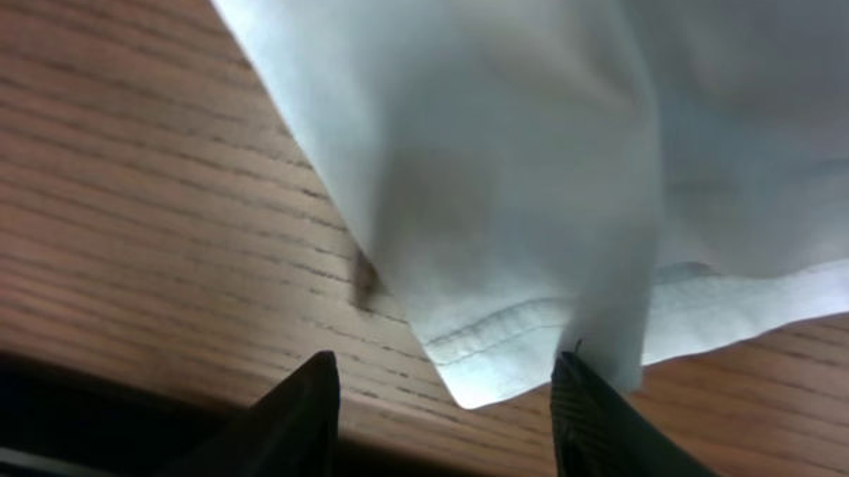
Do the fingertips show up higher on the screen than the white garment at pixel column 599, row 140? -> no
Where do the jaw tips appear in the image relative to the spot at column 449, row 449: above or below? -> above
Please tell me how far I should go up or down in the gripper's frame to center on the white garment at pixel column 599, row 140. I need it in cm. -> up 5.0 cm
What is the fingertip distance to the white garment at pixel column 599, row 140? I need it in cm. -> 5.8 cm
